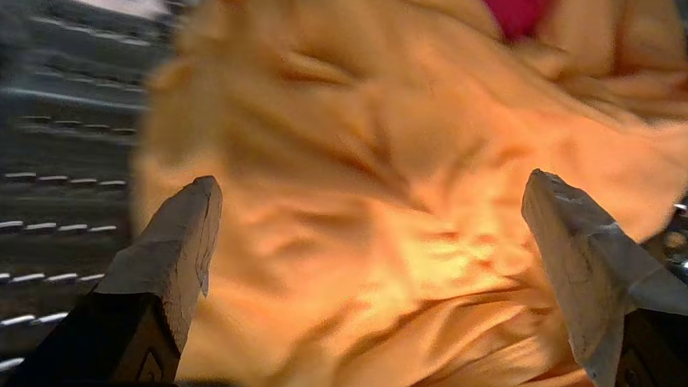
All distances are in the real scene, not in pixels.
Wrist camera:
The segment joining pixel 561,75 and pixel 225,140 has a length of 12 centimetres.
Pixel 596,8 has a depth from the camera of 15 centimetres.
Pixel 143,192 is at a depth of 16 centimetres.
